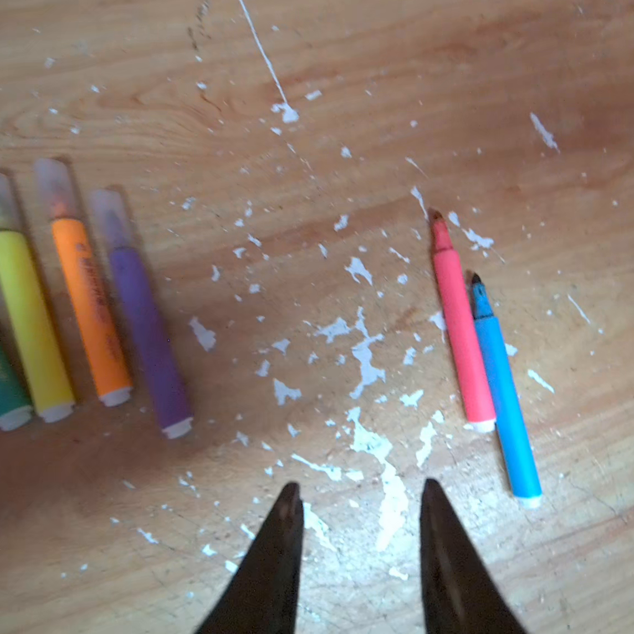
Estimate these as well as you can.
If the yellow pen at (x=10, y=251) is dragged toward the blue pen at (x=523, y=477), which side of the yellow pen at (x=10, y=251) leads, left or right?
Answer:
right
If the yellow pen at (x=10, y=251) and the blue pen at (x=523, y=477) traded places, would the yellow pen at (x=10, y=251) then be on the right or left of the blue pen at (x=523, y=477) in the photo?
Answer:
right
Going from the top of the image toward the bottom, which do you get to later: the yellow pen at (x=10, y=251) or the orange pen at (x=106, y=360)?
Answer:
the orange pen
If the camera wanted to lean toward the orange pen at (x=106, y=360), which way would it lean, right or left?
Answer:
left
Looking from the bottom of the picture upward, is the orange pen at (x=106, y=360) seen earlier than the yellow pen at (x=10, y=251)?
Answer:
yes
